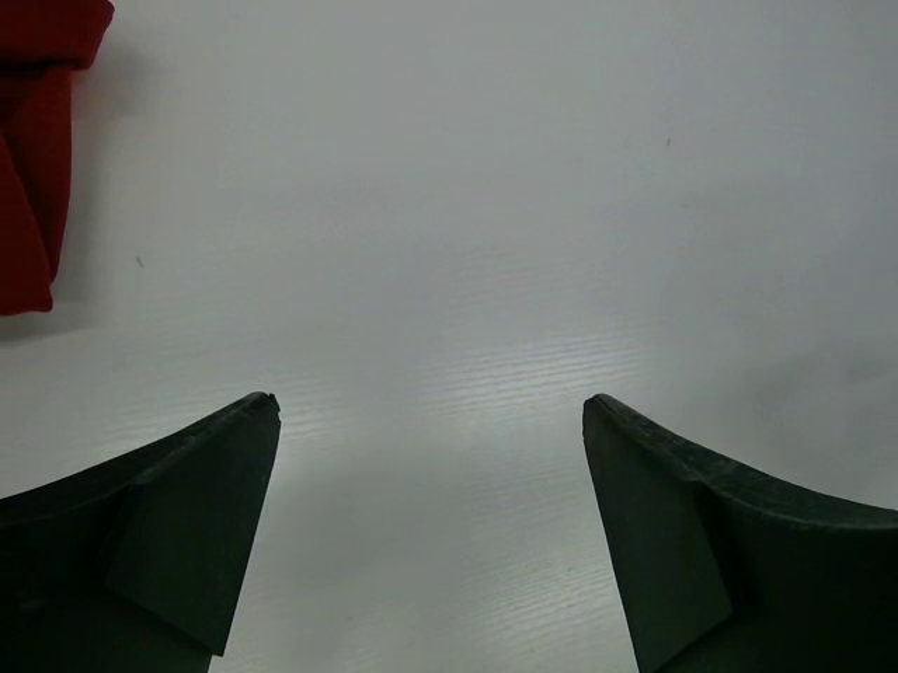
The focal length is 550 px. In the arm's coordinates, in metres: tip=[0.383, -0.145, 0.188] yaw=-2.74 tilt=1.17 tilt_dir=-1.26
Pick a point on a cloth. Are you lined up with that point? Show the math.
Cloth: pixel (51, 38)
Where the gripper would land if lowered vertically: (379, 453)
Offset right in the picture ~ -0.171 m
Offset up in the picture ~ 0.191 m
Picture right, in the arm's axes = (cos(yaw), sin(yaw)) = (cos(-2.74), sin(-2.74)) = (-0.920, -0.391)
Picture up, in the arm's axes = (-sin(yaw), cos(yaw)) = (0.391, -0.920)
Move = offset right * picture right + offset up * picture up = -0.171 * (-0.920, -0.391) + 0.191 * (0.391, -0.920) = (0.232, -0.109) m
New position = tip + move = (0.383, -0.145) + (0.232, -0.109) = (0.615, -0.254) m
Length of the move = sqrt(0.232**2 + (-0.109)**2) = 0.256 m
Lined up (within 0.02 m)? 0.256 >= 0.02, so no
